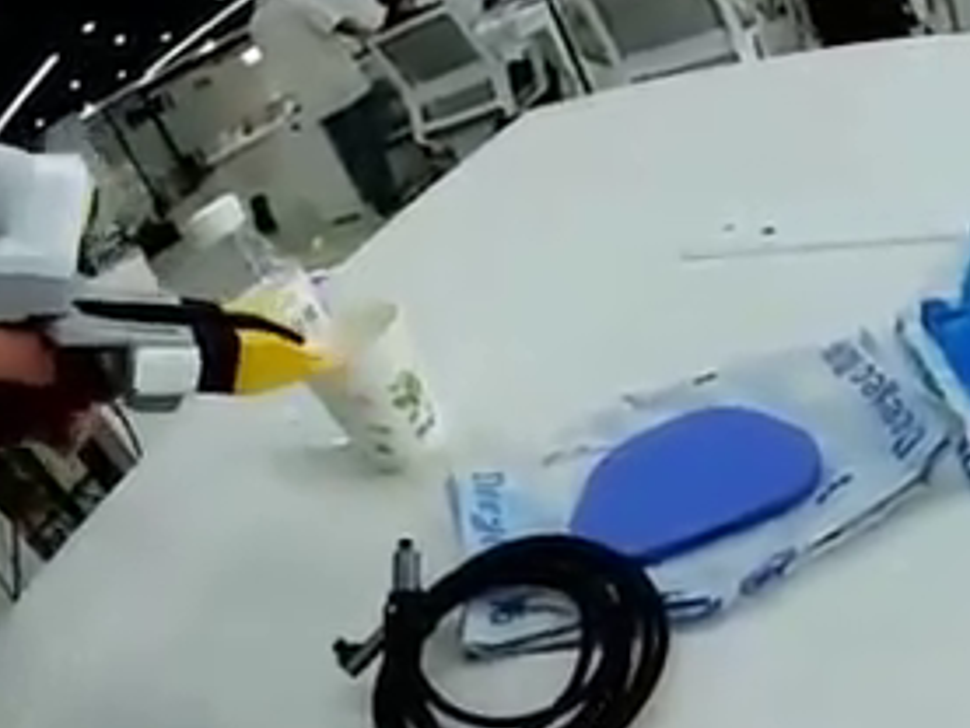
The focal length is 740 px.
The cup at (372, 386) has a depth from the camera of 16 inches.
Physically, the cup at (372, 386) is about 4 inches in length.
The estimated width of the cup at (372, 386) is 2 inches.
